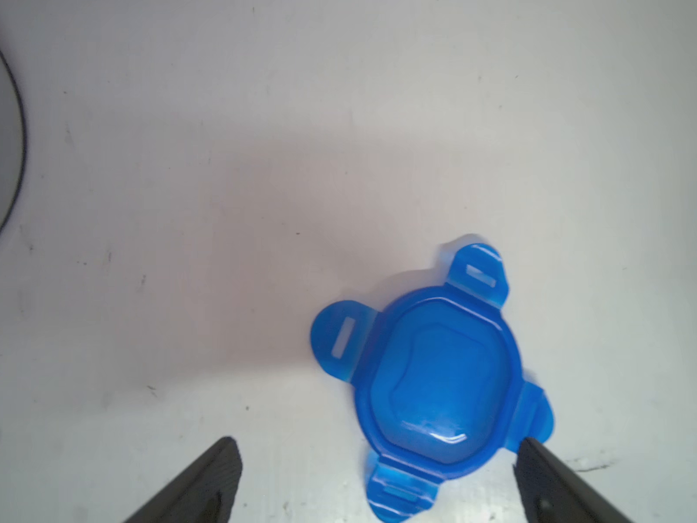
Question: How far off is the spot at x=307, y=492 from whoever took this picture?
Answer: 13.1 cm

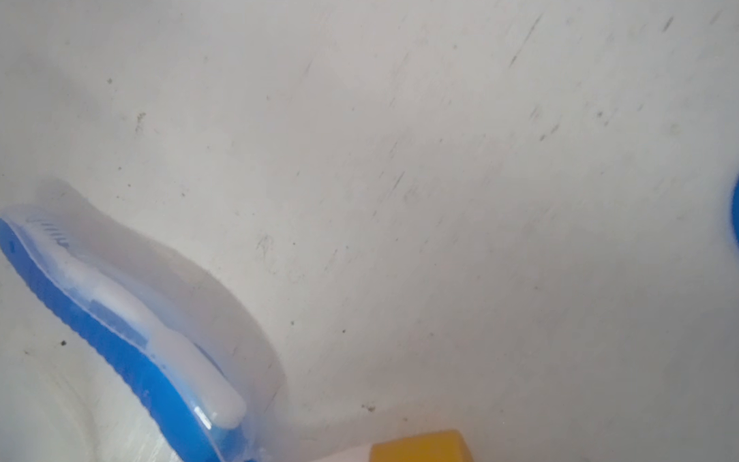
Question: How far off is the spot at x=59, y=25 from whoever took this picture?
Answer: 14.9 cm

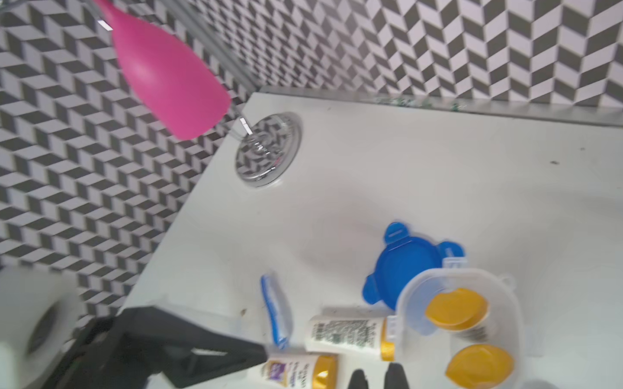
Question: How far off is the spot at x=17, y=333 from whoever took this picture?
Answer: 12.9 cm

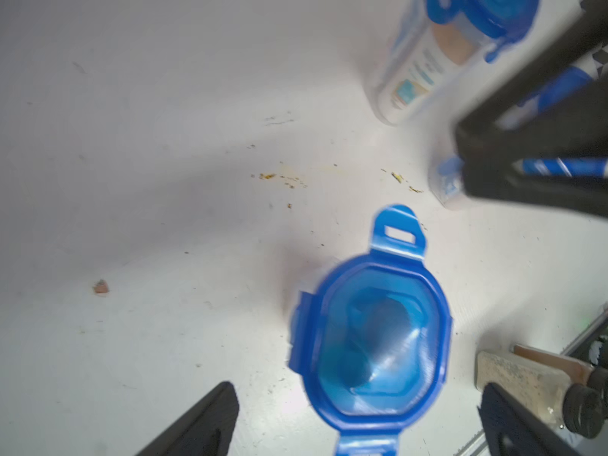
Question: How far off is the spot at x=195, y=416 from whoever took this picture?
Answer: 7.5 cm

